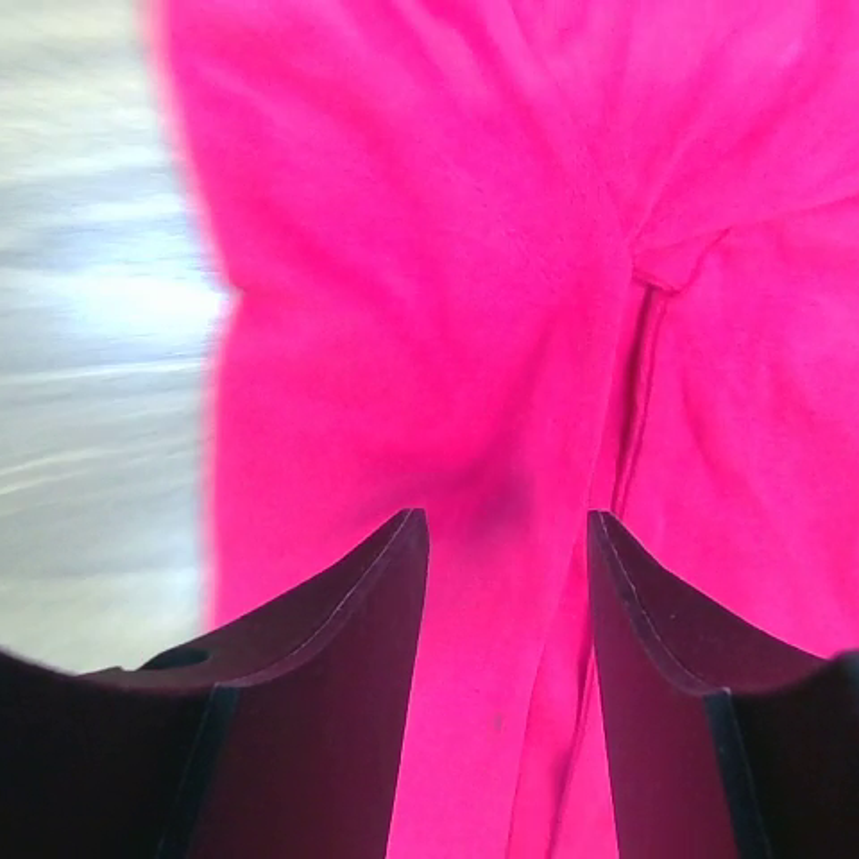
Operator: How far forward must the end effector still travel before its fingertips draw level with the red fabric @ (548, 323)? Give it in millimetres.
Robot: 51 millimetres
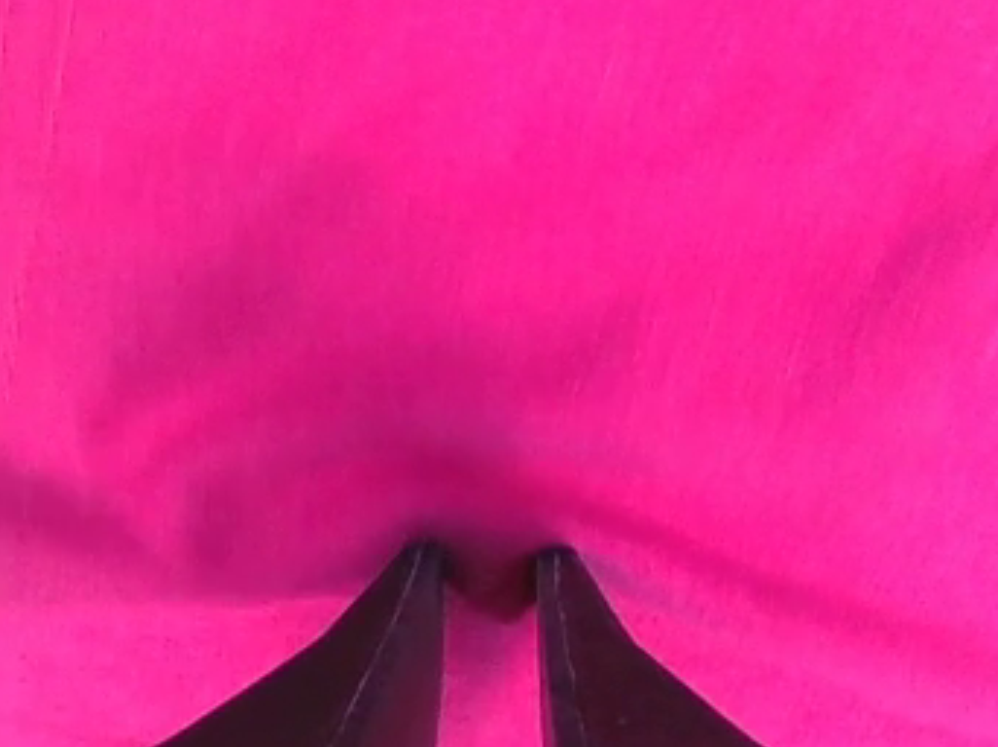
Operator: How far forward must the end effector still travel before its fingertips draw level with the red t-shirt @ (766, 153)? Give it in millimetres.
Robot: 25 millimetres
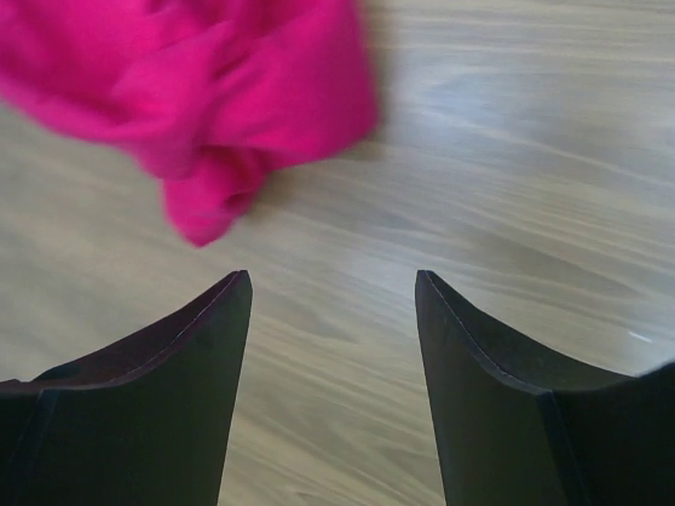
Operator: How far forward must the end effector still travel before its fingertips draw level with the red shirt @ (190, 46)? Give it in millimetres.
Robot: 113 millimetres
